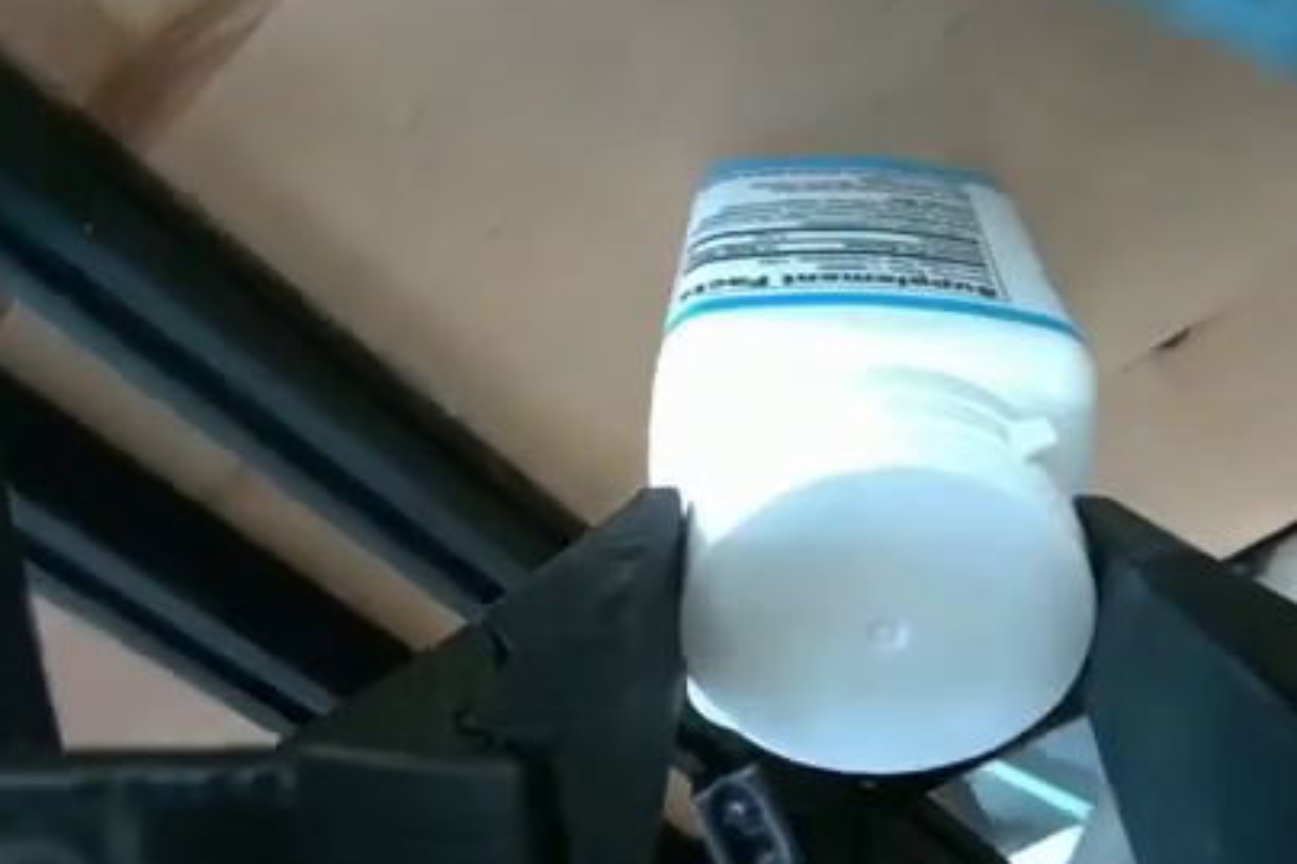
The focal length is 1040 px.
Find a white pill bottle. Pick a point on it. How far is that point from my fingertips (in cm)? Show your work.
Where the fingertips would meet: pixel (892, 551), depth ≈ 11.0 cm
White pill bottle: pixel (871, 377), depth ≈ 10.0 cm
Ahead = object depth - fingertip depth = 10.0 - 11.0 = -1.0 cm
Right of the fingertips ≈ -0.3 cm
Down from the fingertips ≈ -1.8 cm
Distance = √(ahead² + right² + down²) = √((-1.0)² + (-0.3)² + (-1.8)²) = 2.1 cm
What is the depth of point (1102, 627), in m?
0.096
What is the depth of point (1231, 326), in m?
0.173
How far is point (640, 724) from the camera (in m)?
0.089
